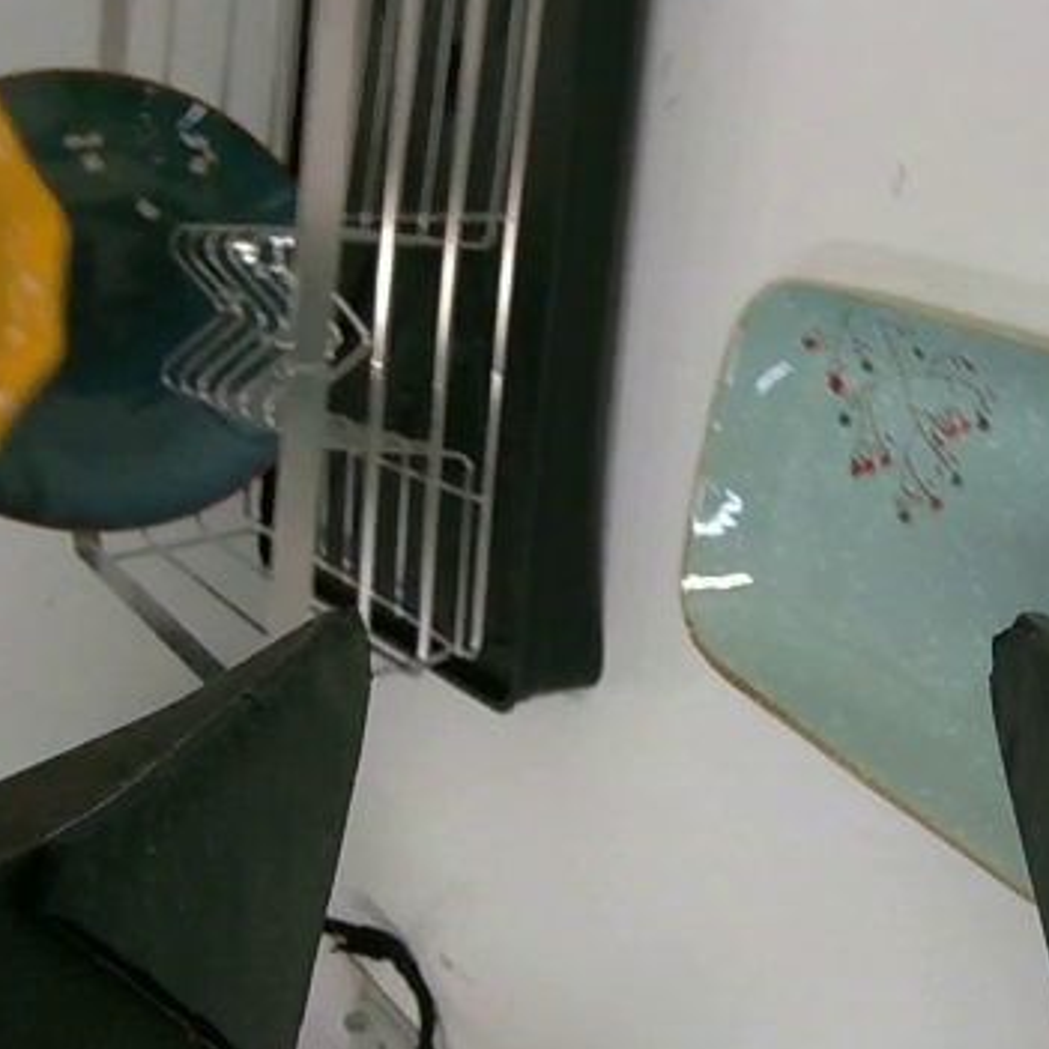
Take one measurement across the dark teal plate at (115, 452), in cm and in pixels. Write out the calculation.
Real size ≈ 20.5 cm
Edges: (104, 527), (154, 85)
Size in the image = √((154 - 104)² + (527 - 85)²) = 445 px
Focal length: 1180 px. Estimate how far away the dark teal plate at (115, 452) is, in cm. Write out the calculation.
Distance from the camera = focal length × real size / size in the image = 1180 × 20.5 / 445 = 54.4 cm
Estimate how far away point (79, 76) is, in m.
0.523
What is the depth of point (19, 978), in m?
0.071
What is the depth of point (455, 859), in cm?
58.5
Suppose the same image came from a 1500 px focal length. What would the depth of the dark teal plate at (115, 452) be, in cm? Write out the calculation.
Distance from the camera = focal length × real size / size in the image = 1500 × 20.5 / 445 = 69.1 cm
